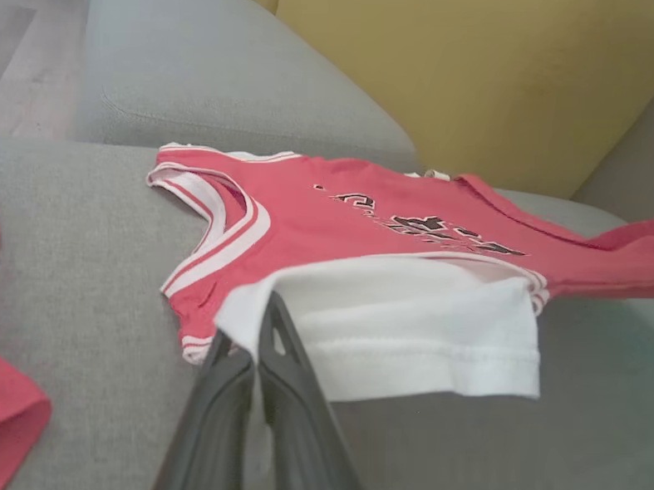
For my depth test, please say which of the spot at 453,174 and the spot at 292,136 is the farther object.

spot at 453,174

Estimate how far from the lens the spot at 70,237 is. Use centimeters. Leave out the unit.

23.5

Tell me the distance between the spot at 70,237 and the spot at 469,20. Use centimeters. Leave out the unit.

75.3

